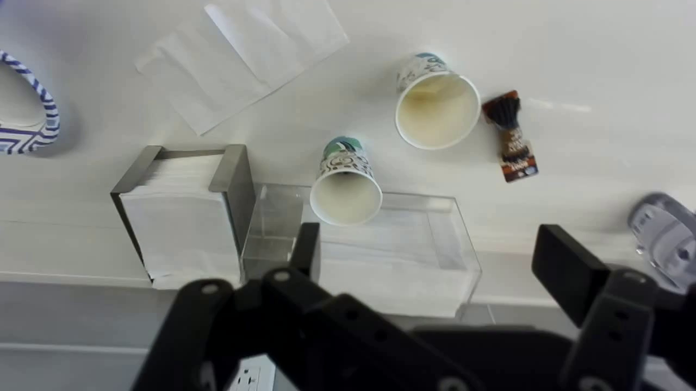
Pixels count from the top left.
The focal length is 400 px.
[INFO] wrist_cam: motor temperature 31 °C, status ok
How long would a straight line from the surface at (454,252) to the packet seen at (512,136) be (millimeters)? -> About 175 millimetres
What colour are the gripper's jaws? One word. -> Black
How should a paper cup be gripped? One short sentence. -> Grip it gently by its sides so it doesn't crush.
Check whether the surface at (584,87) lies at a greater depth than the surface at (651,220). Yes or no? -> No
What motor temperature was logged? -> 31 °C
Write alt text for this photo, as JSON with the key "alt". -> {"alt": "Overhead view of two paper cups, napkins and a small brown packet on a white surface, with black gripper jaws at the bottom edge."}
